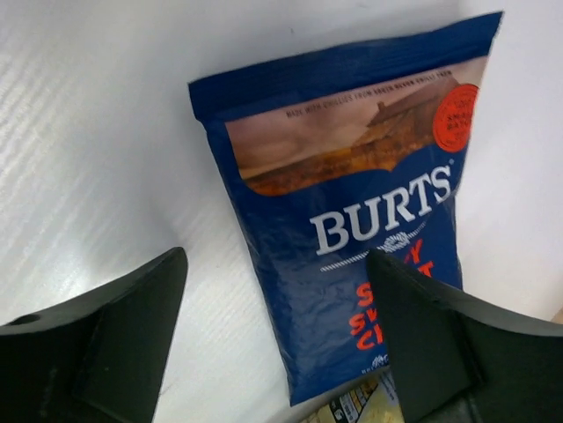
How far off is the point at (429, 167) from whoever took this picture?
About 16.0 cm
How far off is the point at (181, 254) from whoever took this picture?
About 14.7 cm
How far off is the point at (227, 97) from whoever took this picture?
About 12.7 cm
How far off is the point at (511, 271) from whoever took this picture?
About 26.4 cm
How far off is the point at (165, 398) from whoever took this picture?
About 18.0 cm
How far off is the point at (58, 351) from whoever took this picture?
About 6.5 cm
